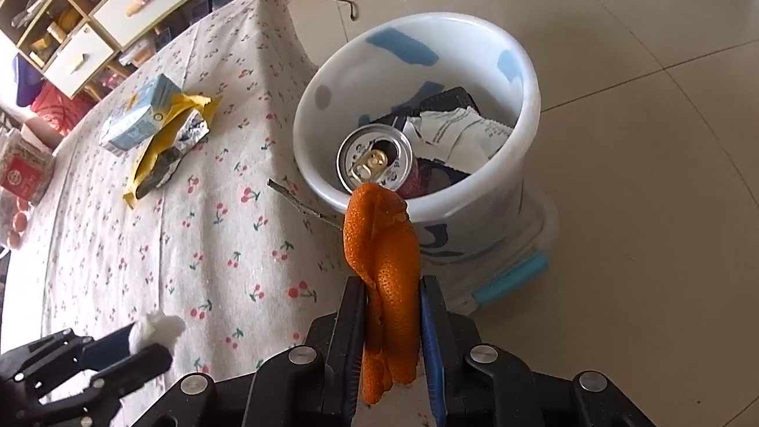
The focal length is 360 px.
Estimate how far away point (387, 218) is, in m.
0.118
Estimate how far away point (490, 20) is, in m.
0.699
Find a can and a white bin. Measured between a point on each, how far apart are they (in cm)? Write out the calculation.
Can: pixel (376, 152), depth ≈ 22.3 cm
White bin: pixel (405, 60), depth ≈ 32.3 cm
Offset across the image ≈ 10.3 cm
Depth offset = 32.3 - 22.3 = 10.0 cm
Total distance = √(offset across the image² + depth offset²) = √(10.3² + 10.0²) = 14.4 cm
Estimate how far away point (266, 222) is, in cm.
22.4
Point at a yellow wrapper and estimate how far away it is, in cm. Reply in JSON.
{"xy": [181, 102], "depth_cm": 30.4}
